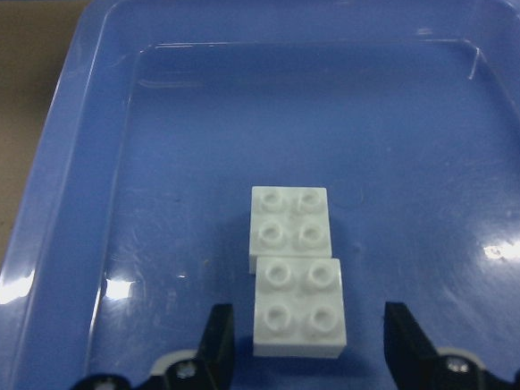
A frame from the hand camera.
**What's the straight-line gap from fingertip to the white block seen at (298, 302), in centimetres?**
roughly 2 cm

